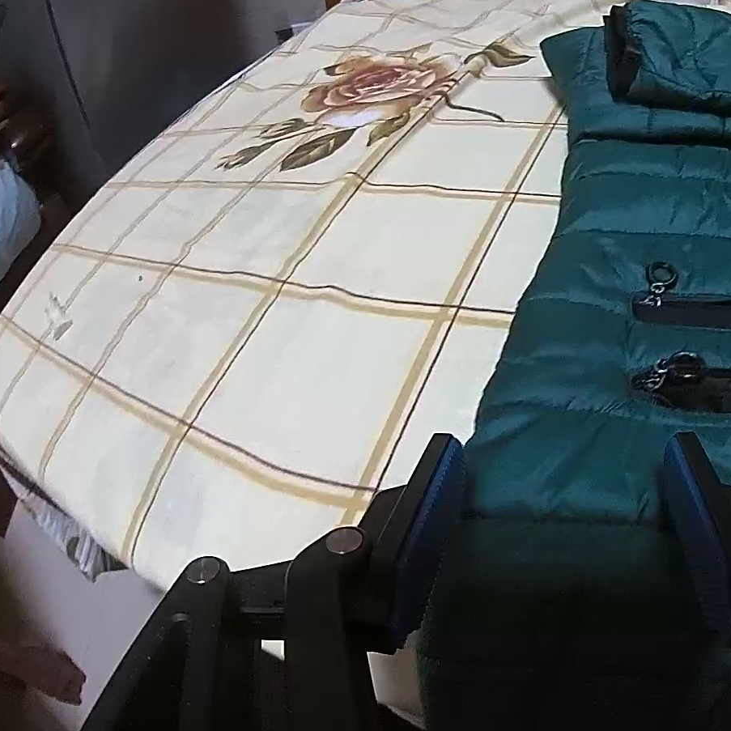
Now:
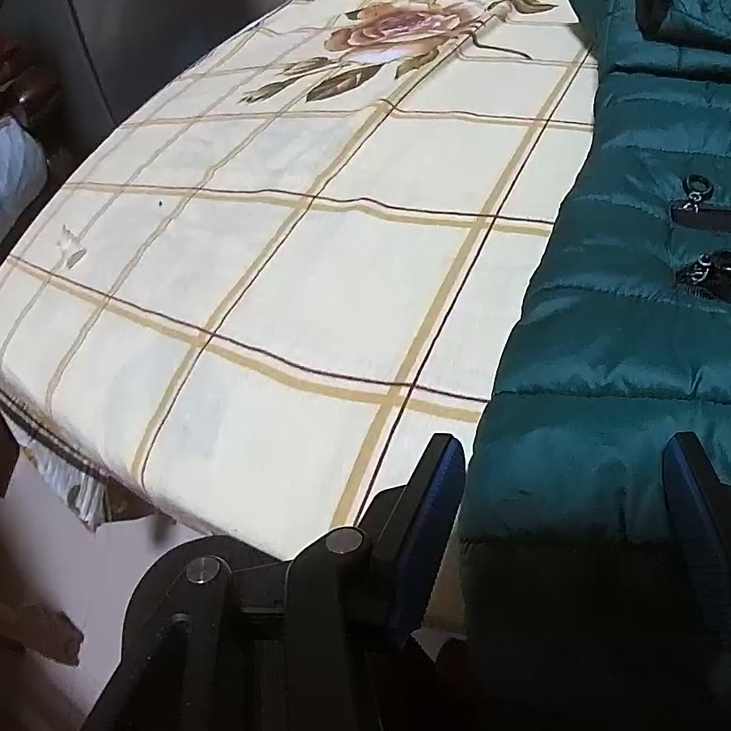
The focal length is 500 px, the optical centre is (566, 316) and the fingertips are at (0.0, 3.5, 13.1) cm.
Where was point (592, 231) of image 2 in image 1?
[548, 337]
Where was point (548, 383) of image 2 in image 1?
[495, 508]
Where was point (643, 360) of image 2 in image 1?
[590, 484]
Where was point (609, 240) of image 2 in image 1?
[563, 347]
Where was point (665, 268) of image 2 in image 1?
[621, 375]
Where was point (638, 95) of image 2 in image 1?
[605, 167]
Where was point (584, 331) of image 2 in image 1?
[533, 452]
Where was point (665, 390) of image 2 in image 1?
[610, 516]
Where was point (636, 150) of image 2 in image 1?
[599, 236]
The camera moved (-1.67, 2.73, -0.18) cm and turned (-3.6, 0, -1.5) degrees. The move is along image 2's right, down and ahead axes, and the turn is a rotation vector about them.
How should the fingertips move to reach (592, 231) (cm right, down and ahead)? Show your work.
In image 1: (548, 337)
Lens distortion: small
Corrected for the turn = (548, 337) rotated by (3.6, 0, 1.5) degrees = (548, 305)
Shift in y = 305 - 231 = 74 px
Pixels from centre = 305 - 316 = -11 px
Depth = (focal length * move down - pixels from centre * move ahead) / shift = (500 * 2.73 - (-11) * (-0.18)) / 74 = (1365 - 1.98) / 74 = 1363.02 / 74 = 18.4 cm
Right of the camera = (x - centre x) * depth / focal length = (592 - 566) * 18.4 / 500 = 1.0 cm
Down from the camera = (y - centre y) * depth / focal length = (231 - 316) * 18.4 / 500 = -3.1 cm
From the fingertips = (right, down, depth) - fingertips = (1.0, -3.1, 18.4) - (0.0, 3.5, 13.1) = (1.0, -6.6, 5.3) cm
If I closed now, would that point be between the fingertips? no
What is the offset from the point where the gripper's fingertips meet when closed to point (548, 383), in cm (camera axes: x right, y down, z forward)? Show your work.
In image 1: (495, 508)
Lens distortion: too large to triangulate
Estimated depth: about 14.3 cm
Right of the camera = (x - centre x) * depth / focal length = (548 - 566) * 14.3 / 500 = -0.5 cm
Down from the camera = (y - centre y) * depth / focal length = (383 - 316) * 14.3 / 500 = 1.9 cm
From the fingertips = (right, down, depth) - fingertips = (-0.5, 1.9, 14.3) - (0.0, 3.5, 13.1) = (-0.5, -1.6, 1.2) cm
If I closed now, would that point be between the fingertips? no
